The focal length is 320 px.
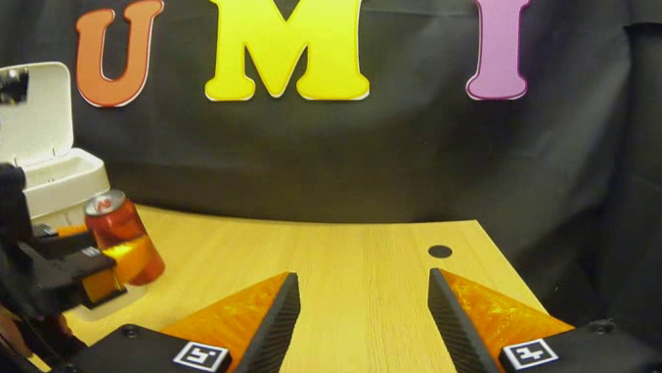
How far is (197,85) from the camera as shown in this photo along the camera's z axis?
64.2 centimetres

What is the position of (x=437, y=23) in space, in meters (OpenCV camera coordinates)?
(0.221, -0.382, 0.546)

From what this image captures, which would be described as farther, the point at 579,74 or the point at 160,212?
the point at 160,212

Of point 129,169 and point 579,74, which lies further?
point 129,169

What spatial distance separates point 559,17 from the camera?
0.50m

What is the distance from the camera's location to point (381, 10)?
0.55 m

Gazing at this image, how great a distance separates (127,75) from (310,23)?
49.4cm

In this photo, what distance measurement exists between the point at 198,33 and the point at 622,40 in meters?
1.11

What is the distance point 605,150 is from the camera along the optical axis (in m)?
0.61

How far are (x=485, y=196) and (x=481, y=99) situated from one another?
11.42 inches

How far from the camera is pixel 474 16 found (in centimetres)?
52.8

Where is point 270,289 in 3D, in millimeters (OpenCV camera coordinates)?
(-30, 57, 144)

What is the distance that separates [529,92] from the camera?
1.946 feet

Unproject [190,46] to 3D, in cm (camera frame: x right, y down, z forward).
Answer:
(-33.8, -34.6, 60.3)

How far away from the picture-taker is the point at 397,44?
1.889 feet

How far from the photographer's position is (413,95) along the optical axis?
0.62 meters

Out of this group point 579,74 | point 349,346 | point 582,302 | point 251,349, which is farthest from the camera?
point 582,302

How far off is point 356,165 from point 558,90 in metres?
0.55

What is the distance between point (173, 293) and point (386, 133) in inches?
22.90

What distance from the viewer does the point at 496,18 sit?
1.714 ft

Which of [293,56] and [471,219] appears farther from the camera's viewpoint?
[471,219]

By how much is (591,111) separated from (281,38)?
0.80 metres

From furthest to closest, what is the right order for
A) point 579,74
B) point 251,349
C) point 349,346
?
point 579,74
point 349,346
point 251,349
